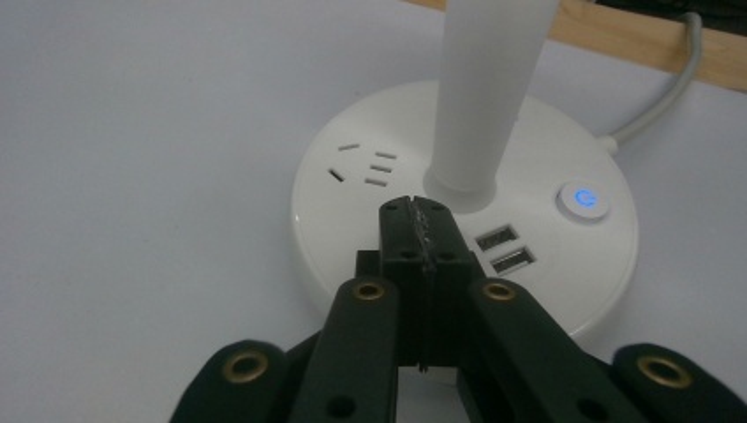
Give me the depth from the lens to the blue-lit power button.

123 millimetres

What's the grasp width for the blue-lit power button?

16 millimetres

